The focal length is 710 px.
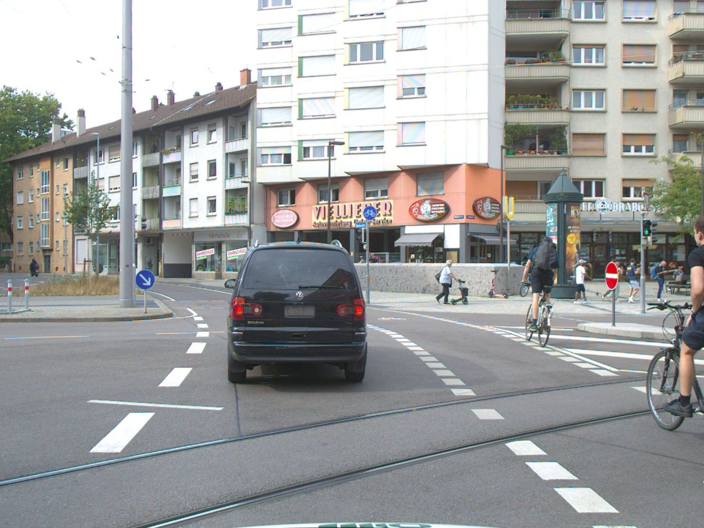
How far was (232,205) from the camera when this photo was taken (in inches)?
2184

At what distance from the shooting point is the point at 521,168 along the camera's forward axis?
45.4 meters

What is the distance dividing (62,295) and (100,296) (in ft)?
6.71

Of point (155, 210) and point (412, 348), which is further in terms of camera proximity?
point (155, 210)

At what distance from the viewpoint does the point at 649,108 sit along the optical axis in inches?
1831

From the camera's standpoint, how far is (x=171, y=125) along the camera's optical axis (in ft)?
201

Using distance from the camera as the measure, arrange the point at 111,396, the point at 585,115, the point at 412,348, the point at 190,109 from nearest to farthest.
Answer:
the point at 111,396, the point at 412,348, the point at 585,115, the point at 190,109

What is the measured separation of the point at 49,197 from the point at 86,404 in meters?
76.7

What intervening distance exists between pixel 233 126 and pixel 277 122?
20.1ft

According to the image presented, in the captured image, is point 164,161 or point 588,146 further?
point 164,161

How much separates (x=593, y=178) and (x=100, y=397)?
4324 centimetres

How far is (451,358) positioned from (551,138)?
3728 centimetres

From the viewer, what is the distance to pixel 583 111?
4627 centimetres

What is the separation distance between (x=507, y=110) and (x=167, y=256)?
3224cm

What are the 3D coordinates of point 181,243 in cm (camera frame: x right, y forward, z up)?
(-1528, 6319, 179)

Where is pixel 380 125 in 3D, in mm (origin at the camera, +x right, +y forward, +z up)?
(1839, 45599, 8472)

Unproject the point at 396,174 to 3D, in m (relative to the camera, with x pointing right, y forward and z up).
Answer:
(2.84, 45.77, 5.50)

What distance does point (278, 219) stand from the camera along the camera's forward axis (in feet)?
175

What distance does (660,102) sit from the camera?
46.5 meters

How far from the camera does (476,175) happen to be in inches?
1691

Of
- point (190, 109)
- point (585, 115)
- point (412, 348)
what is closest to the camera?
point (412, 348)

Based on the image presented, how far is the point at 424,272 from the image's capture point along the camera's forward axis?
116 feet

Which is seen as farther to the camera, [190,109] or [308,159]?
[190,109]
